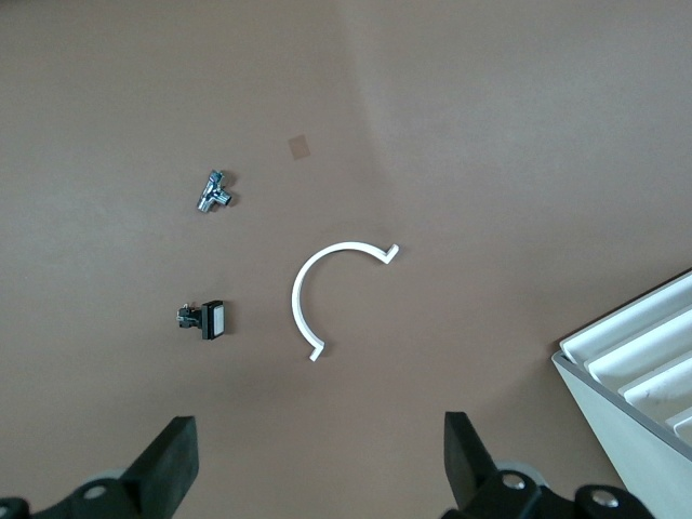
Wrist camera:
Does the surface at column 108, row 24 fall at a range of less than 34 inches from the camera? (yes/no)
Answer:
Yes
From where this photo was taken, how far away is the surface at column 400, row 141?
Answer:
The surface at column 400, row 141 appears at a camera distance of 22.4 inches.
Give me the depth of the surface at column 298, row 296.
Answer:
The surface at column 298, row 296 lies at roughly 23.1 inches from the camera.
Tell me if the surface at column 290, row 385 is nearer to the camera than 30 inches. (yes/no)
Answer:
Yes
Find the distance between the surface at column 581, row 409 and the camera.
Answer:
The camera is separated from the surface at column 581, row 409 by 23.5 inches.
What depth does the camera see the surface at column 521, row 229 at?
Answer:
Relative to the camera, the surface at column 521, row 229 sits at a depth of 22.8 inches.
Estimate the camera's range to the surface at column 199, row 398.
Answer:
The range from the camera to the surface at column 199, row 398 is 24.3 inches.
